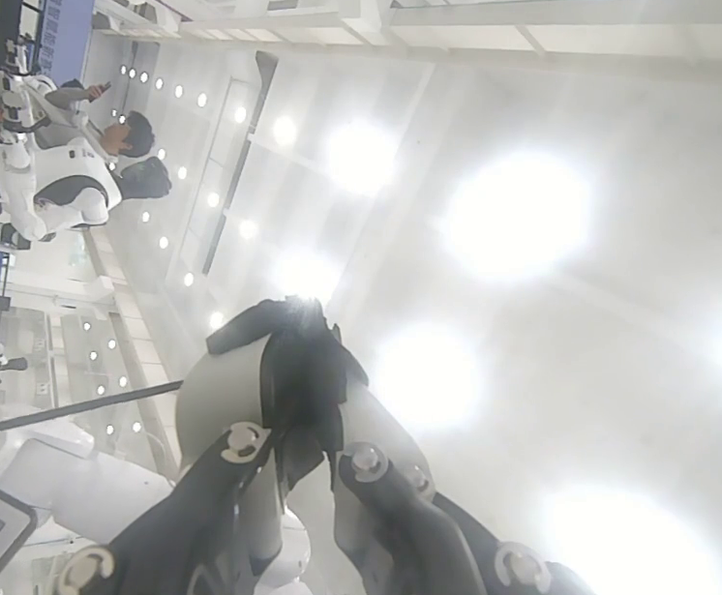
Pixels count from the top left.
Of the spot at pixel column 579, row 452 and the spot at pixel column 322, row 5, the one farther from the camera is the spot at pixel column 322, row 5.
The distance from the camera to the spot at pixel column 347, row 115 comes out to 18.3 ft.
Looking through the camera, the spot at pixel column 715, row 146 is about 12.2 ft away.
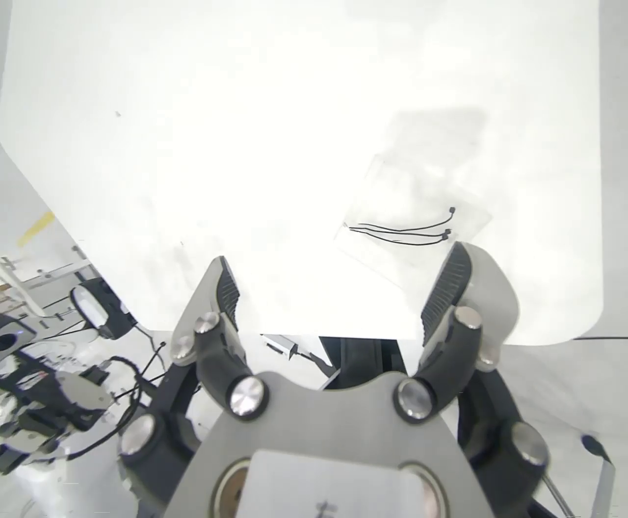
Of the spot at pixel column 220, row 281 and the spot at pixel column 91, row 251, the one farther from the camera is the spot at pixel column 91, row 251.
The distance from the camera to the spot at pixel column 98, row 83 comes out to 1.0 ft.
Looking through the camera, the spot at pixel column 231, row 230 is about 1.1 ft away.
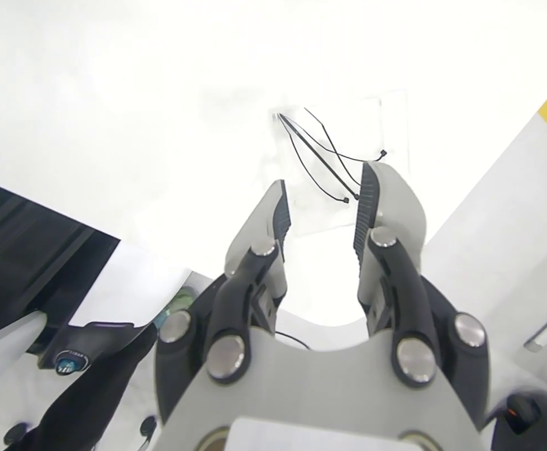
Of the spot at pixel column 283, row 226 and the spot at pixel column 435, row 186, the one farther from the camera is the spot at pixel column 435, row 186.
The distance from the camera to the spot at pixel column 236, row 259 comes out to 0.3 ft.
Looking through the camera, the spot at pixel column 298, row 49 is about 0.5 ft away.
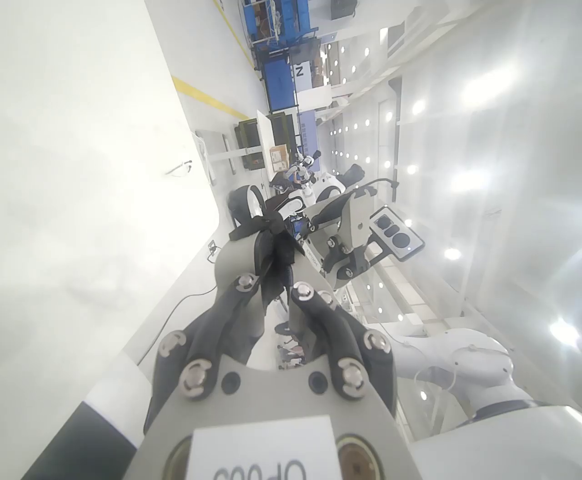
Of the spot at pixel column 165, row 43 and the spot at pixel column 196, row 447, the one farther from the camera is the spot at pixel column 165, row 43.
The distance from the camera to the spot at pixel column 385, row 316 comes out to 18.4 ft.
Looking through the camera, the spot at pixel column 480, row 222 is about 12.6 ft away.
